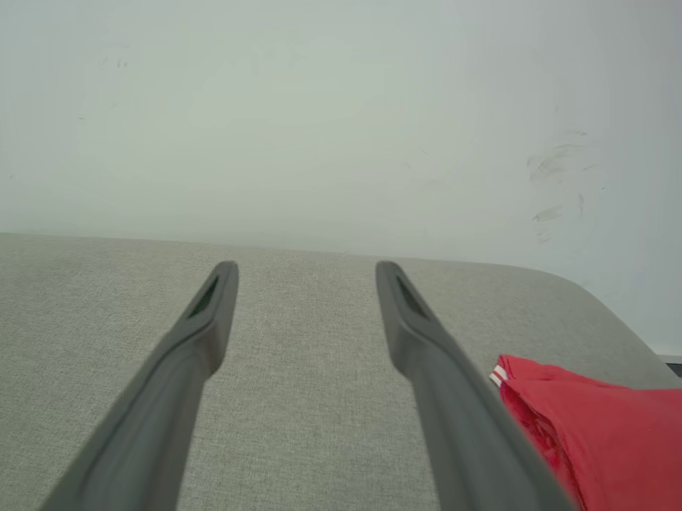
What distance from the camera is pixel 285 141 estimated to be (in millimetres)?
606

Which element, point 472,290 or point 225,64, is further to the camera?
point 225,64

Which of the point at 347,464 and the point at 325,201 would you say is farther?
the point at 325,201

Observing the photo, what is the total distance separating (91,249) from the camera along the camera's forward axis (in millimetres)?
471

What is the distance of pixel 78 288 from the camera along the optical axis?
0.37m

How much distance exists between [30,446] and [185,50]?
578 millimetres

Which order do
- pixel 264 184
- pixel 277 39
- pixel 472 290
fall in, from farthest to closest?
pixel 264 184 → pixel 277 39 → pixel 472 290

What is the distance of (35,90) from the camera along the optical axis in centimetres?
56.6

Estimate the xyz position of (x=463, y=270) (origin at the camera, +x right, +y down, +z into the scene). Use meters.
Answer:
(0.167, 0.020, 0.496)

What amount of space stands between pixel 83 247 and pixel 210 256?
8.12 inches

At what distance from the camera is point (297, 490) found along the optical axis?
21.7 cm

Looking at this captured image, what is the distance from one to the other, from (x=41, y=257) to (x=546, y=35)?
2.631ft

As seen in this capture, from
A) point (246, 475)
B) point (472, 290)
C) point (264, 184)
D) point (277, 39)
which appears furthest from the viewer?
point (264, 184)

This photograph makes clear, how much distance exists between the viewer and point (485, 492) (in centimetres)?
5.5

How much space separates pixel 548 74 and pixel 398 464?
0.60 meters

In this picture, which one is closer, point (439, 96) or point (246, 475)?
point (246, 475)

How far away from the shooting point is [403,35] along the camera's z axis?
534 mm

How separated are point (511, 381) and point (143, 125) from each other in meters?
0.67

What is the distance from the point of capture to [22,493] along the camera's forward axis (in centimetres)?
19.1

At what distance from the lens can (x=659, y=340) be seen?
30.72 inches

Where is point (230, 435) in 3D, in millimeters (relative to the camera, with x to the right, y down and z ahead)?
(-78, 128, 240)

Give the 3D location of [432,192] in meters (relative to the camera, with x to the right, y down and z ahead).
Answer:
(0.164, -0.115, 0.644)

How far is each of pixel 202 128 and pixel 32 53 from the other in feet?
1.09
